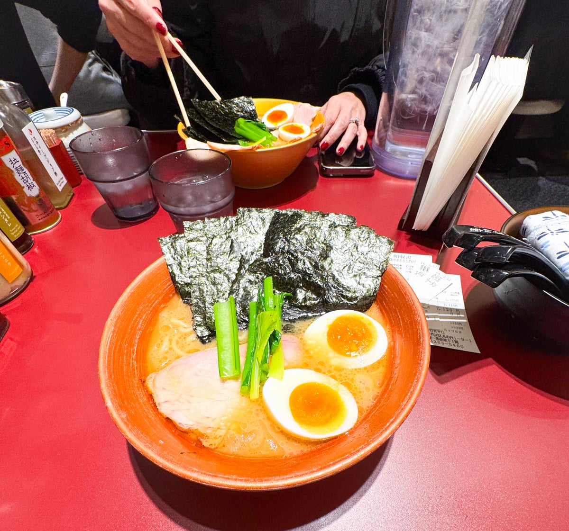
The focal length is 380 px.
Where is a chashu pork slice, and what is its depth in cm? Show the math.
Location: (204, 389)
Endpoints: (157, 406), (299, 355)
Span in pixels = √((299 − 157)² + (406 − 355)²) = 151 px
Actual span ≈ 9.7 cm
Depth = focal length × actual span / span in pixels = 380 × 9.7 / 151 = 24.4 cm
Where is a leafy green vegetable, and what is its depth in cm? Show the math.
Location: (262, 340)
Endpoints: (255, 398), (270, 278)
Span in pixels = √((270 − 255)² + (398 − 278)²) = 121 px
Actual span ≈ 8.3 cm
Depth = focal length × actual span / span in pixels = 380 × 8.3 / 121 = 26.1 cm
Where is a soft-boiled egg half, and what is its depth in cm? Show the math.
Location: (309, 404)
Endpoints: (262, 389), (356, 419)
Span in pixels = √((356 − 262)² + (419 − 389)²) = 99 px
Actual span ≈ 6.0 cm
Depth = focal length × actual span / span in pixels = 380 × 6.0 / 99 = 23.0 cm
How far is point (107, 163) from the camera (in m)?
0.376
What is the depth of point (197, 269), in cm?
29.3
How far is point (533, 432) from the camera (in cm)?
24.4
